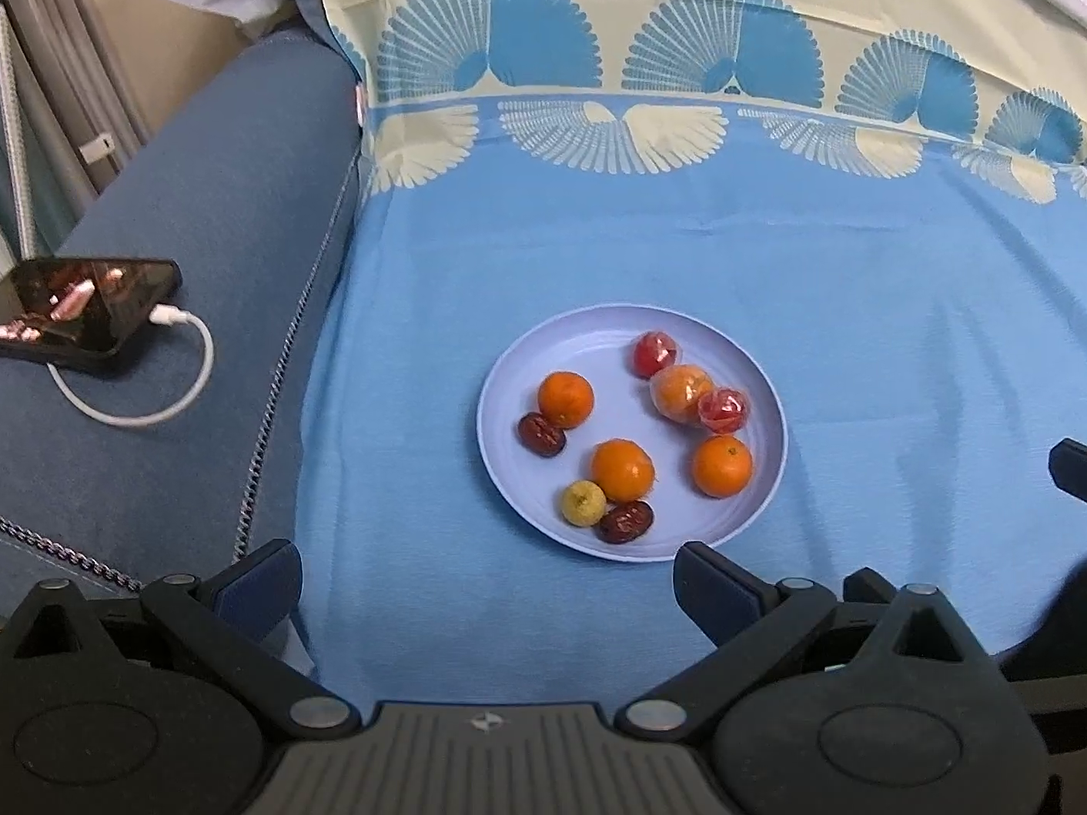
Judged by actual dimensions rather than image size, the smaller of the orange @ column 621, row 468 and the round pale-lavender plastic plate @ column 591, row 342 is the orange.
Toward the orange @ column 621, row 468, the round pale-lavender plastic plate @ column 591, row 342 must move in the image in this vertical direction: down.
